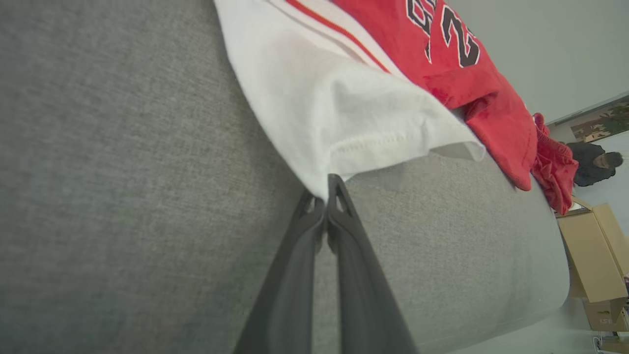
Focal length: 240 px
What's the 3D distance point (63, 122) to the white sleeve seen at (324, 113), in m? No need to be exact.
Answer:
~0.08m
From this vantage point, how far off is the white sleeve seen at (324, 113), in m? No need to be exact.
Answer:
~0.10m
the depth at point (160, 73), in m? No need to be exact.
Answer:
~0.08m
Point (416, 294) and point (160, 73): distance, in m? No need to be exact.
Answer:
~0.17m
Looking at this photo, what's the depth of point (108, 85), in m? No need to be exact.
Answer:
~0.07m
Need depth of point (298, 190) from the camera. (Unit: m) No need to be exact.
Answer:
~0.11m
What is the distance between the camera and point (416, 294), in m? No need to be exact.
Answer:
~0.15m
